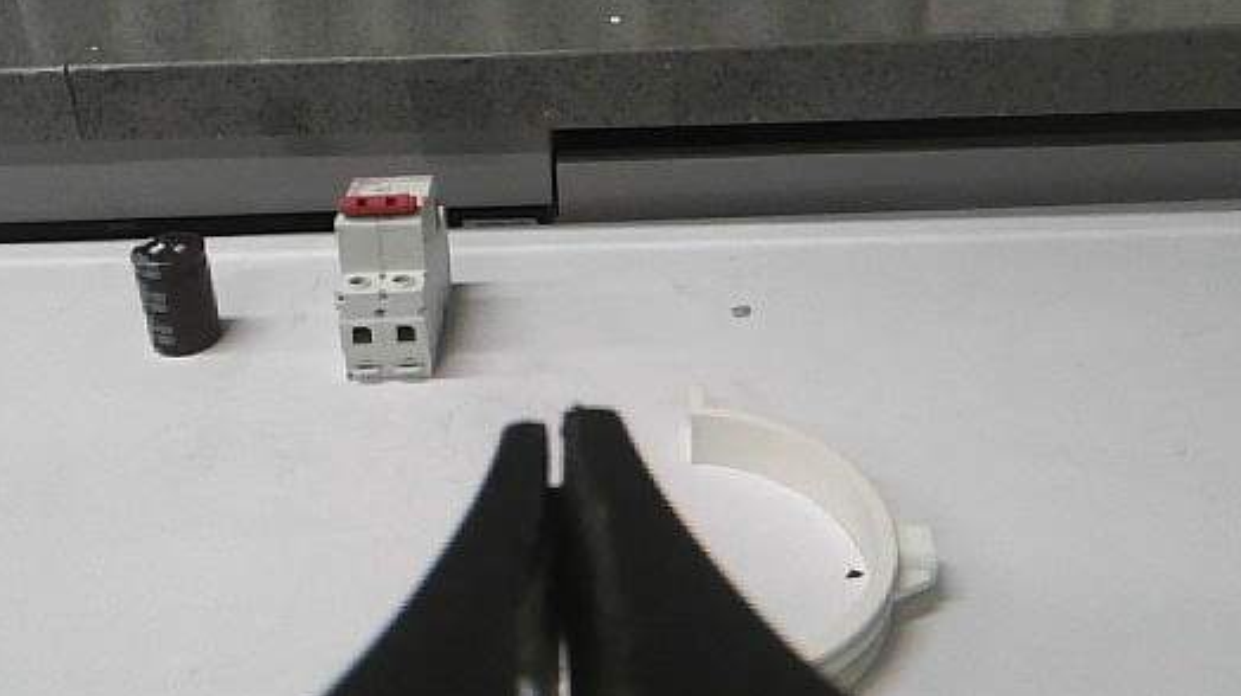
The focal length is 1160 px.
**Length of the cylinder (longest side)? Roughly is fine.**
Approximately 52mm

